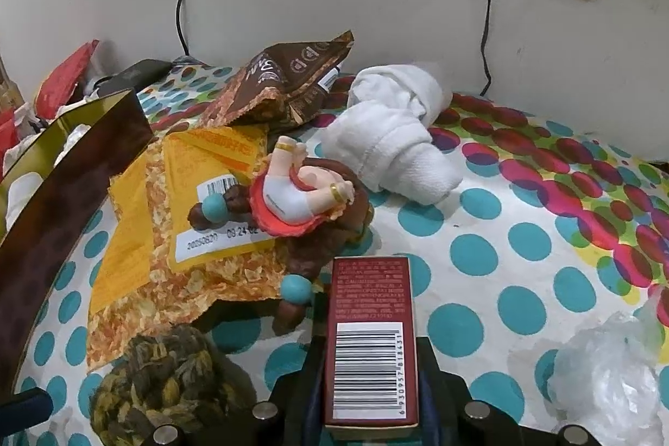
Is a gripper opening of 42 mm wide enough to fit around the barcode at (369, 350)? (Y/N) Y
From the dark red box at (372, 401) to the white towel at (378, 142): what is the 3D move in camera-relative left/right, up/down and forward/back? right: 3 mm, up: 99 mm and forward: 63 mm
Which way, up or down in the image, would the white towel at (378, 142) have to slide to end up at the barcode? down
